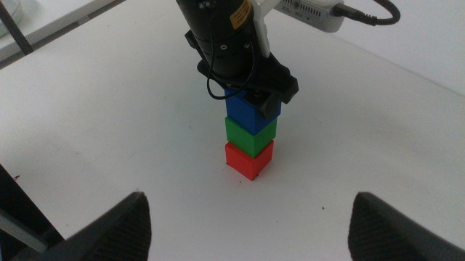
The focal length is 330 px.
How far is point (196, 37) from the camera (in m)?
0.279
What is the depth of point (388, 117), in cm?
54.6
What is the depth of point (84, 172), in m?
0.493
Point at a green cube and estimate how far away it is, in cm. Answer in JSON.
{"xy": [251, 143], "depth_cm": 41.3}
